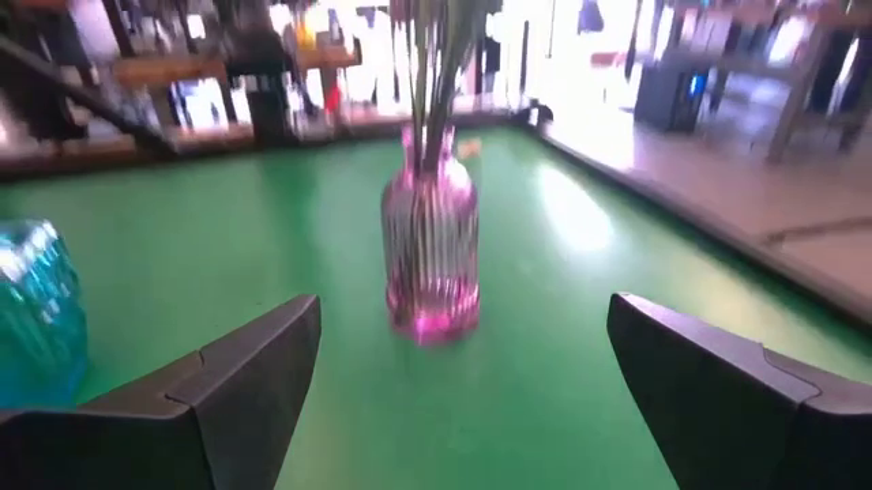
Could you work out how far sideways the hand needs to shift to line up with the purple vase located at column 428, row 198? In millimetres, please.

left 14 millimetres

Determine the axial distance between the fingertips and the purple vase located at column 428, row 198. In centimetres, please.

15.7 centimetres

